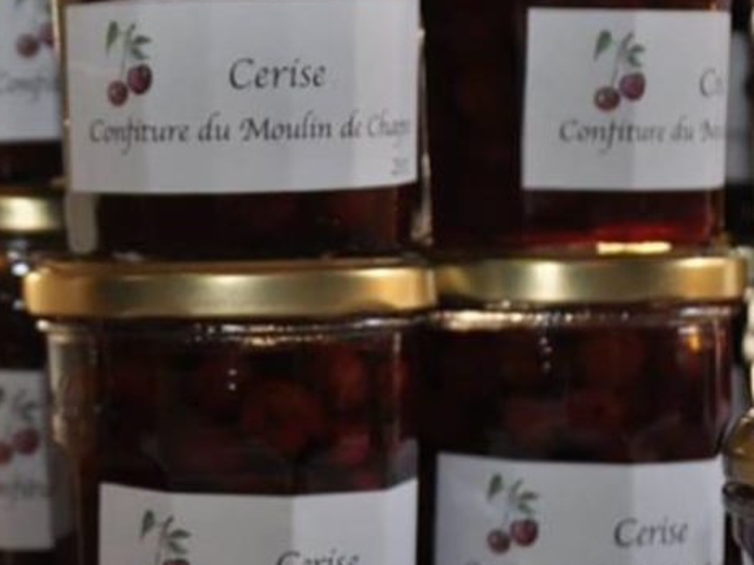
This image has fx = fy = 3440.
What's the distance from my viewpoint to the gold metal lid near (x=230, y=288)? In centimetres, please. around 69.1 cm
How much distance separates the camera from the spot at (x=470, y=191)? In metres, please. around 0.753 m
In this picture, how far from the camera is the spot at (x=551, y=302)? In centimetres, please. around 73.7 cm
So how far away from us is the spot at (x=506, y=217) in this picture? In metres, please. around 0.747 m
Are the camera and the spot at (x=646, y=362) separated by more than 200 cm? no
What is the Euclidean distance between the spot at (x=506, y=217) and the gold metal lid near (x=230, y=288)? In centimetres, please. around 8.7 cm
